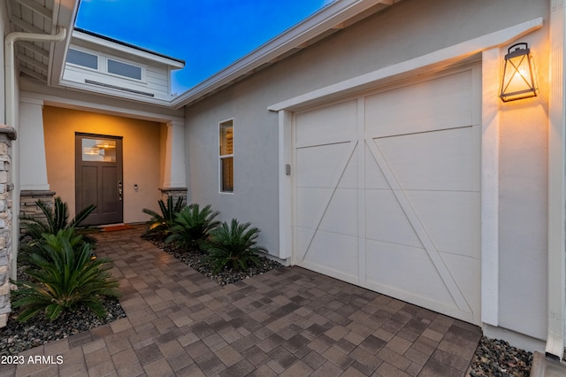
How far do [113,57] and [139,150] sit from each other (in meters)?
2.29

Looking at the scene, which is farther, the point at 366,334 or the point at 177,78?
the point at 177,78

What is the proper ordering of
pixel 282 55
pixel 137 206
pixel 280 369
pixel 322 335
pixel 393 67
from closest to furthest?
pixel 280 369 → pixel 322 335 → pixel 393 67 → pixel 282 55 → pixel 137 206

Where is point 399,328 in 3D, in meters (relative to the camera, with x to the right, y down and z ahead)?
(1.02, 1.22, 2.34)

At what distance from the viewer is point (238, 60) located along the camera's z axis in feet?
13.6

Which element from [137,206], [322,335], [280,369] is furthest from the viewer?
[137,206]

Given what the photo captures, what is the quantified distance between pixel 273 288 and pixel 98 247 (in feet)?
12.3

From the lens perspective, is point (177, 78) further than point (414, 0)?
Yes

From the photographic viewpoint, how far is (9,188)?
8.34ft

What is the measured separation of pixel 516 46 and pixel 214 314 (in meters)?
3.36

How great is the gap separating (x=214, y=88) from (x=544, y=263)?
4.96 meters

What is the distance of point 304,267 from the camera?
3.89m

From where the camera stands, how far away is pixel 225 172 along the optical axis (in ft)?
17.2

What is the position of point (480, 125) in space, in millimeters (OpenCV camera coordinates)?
(1679, -537, 2273)

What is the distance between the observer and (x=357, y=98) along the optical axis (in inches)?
126

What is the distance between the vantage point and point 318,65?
11.3 feet

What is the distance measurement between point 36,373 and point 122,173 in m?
6.04

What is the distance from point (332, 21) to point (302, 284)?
3.01 m

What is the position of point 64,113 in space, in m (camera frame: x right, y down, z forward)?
(-5.06, -1.73, 6.18)

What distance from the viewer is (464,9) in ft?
7.50

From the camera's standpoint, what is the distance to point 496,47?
6.88 ft

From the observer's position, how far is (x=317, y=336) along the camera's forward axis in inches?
87.2
